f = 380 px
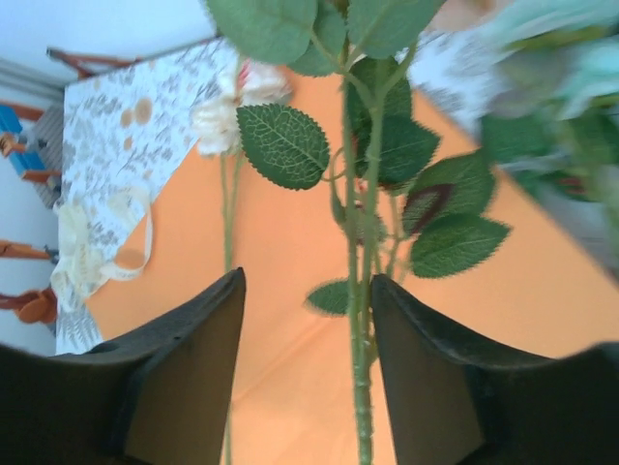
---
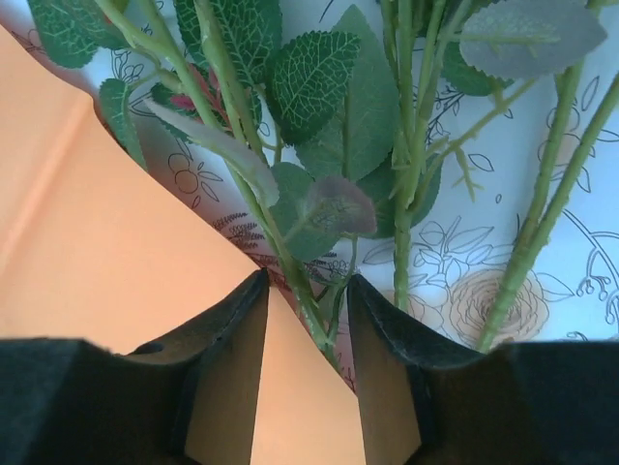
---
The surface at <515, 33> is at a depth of 3.6 inches.
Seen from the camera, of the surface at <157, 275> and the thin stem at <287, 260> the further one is the surface at <157, 275>.
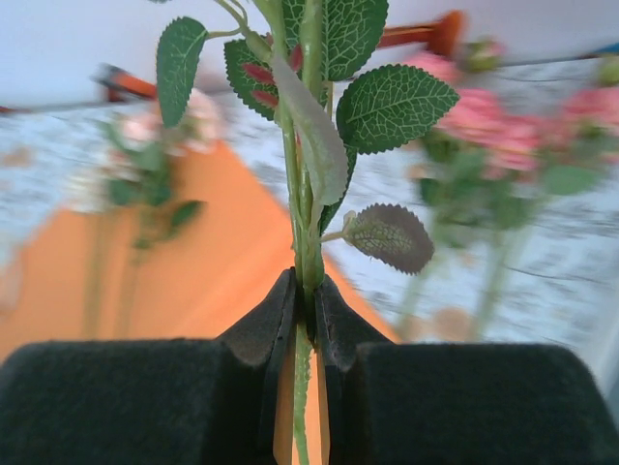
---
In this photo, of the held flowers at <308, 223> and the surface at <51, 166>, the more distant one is the surface at <51, 166>.
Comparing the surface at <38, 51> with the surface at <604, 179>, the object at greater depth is the surface at <38, 51>.
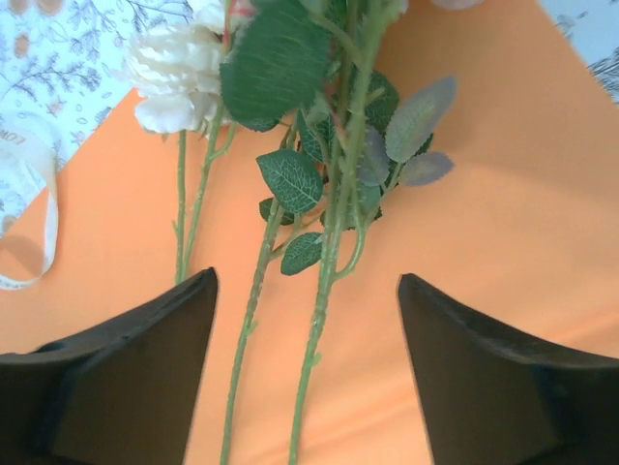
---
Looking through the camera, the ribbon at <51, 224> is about 13.0 inches away.
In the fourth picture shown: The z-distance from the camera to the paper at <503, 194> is 7.4 inches.
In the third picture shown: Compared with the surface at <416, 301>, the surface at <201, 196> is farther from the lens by 3.4 inches.
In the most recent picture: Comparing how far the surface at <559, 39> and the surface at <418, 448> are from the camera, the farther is the surface at <418, 448>.
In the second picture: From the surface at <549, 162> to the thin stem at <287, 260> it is 3.6 inches.
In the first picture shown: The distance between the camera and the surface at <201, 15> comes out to 17.6 inches.
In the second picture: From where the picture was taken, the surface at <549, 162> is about 4.9 inches away.
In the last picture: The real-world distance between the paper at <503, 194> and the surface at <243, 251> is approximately 6.2 inches.
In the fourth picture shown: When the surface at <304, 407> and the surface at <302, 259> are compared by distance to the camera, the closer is the surface at <302, 259>.
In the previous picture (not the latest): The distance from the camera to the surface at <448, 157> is 15.1 inches.
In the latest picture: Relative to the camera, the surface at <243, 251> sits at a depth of 10.0 inches.
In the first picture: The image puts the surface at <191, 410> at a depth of 3.3 inches.
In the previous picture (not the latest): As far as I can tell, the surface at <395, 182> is 16.3 inches from the camera.
